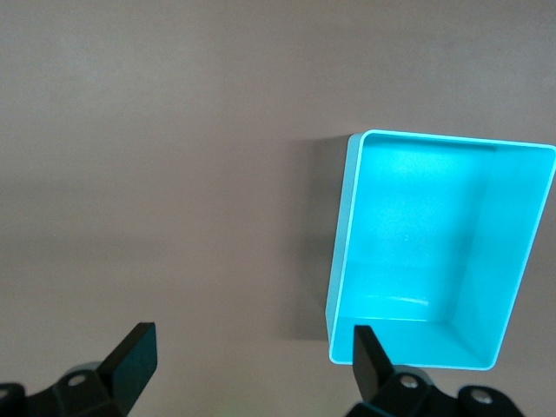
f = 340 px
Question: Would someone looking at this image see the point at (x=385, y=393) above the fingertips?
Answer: no

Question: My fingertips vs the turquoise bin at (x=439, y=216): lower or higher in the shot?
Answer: lower

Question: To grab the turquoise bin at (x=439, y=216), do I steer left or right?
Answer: right

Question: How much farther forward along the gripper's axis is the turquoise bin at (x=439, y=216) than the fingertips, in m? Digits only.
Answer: 0.356

